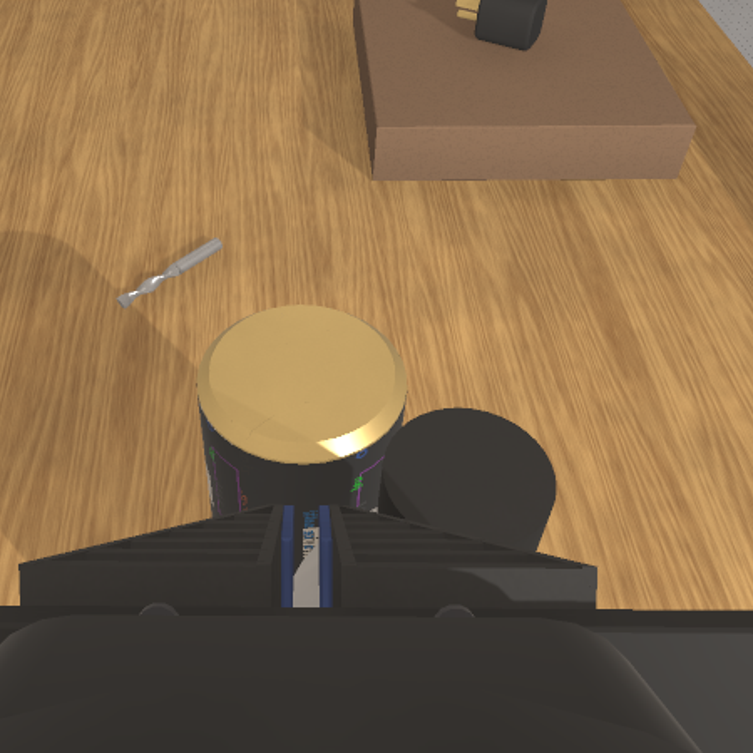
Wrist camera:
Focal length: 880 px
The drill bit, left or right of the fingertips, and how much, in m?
0.07 meters left
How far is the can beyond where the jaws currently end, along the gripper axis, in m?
0.10 meters
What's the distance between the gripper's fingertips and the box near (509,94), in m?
0.45 meters
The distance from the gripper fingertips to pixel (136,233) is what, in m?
0.38 meters
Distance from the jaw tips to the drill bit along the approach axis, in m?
0.32 meters
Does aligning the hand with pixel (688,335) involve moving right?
Yes
